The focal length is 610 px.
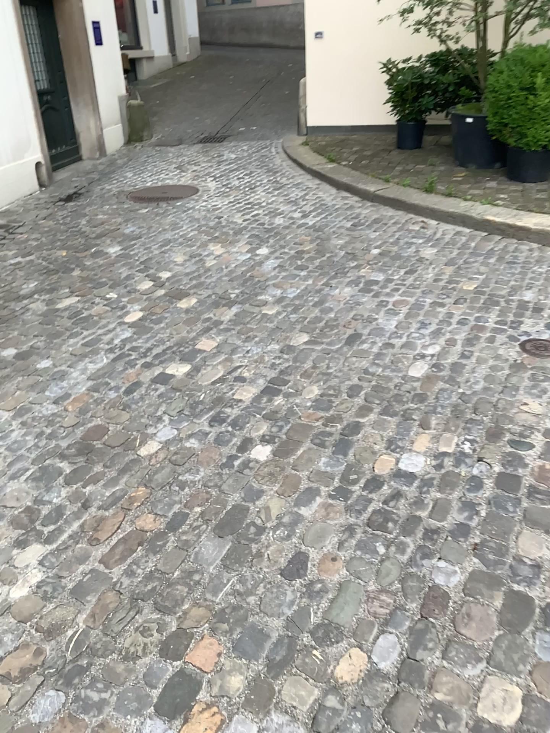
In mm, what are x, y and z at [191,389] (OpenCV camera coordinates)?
(-372, 141, 2779)

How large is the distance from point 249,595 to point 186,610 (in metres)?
0.18

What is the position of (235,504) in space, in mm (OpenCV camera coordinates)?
(-133, 499, 2098)

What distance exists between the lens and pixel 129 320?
3467mm

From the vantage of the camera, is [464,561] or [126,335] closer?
[464,561]

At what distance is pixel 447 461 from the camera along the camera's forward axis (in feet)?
7.31

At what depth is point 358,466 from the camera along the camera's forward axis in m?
2.23

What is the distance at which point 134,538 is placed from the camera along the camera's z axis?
6.47 ft

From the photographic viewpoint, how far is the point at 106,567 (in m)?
1.87

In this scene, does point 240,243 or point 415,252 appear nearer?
point 415,252

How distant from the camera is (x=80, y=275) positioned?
4.25 meters

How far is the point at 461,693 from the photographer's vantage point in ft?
4.83

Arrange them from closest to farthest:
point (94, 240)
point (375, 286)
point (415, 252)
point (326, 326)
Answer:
1. point (326, 326)
2. point (375, 286)
3. point (415, 252)
4. point (94, 240)

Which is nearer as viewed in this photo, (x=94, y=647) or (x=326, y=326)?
(x=94, y=647)

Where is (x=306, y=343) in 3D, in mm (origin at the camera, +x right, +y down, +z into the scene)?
(167, -76, 3113)

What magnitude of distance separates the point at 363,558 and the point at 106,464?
1047mm

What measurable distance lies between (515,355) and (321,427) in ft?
3.53

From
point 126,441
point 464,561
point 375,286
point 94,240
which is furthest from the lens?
point 94,240

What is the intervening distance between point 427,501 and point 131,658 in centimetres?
104

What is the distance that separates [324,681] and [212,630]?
0.33m

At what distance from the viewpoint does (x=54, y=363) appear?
3084 millimetres

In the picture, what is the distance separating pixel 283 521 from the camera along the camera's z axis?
6.60 feet

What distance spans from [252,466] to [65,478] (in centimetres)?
69
